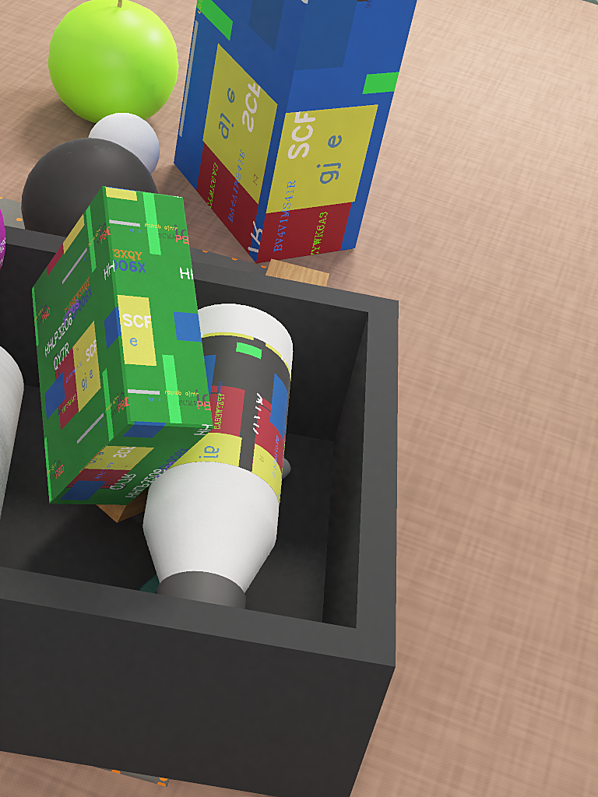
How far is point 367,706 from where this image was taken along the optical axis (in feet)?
1.408

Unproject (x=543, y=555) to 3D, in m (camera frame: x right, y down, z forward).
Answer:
(0.104, 0.067, 0.581)

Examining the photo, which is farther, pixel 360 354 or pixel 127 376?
pixel 360 354

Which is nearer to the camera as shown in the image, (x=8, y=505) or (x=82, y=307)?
(x=82, y=307)

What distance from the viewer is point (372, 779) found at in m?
0.476

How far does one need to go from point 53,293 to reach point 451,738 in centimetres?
21.7

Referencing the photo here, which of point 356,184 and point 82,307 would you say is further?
point 356,184

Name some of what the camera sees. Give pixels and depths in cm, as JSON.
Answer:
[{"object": "bottle", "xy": [229, 468], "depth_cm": 46.3}]

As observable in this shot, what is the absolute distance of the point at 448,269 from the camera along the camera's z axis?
745 mm

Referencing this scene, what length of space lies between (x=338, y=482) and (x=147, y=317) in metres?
0.149

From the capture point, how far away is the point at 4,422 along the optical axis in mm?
505

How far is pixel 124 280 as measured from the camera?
0.439 m

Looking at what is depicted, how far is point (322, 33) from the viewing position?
2.097 feet

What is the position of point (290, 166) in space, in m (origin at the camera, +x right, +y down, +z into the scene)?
(-0.004, -0.116, 0.683)

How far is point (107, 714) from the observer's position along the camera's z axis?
17.32 inches

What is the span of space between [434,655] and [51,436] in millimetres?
170

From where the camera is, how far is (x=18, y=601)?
409mm

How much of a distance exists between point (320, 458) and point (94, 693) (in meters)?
0.191
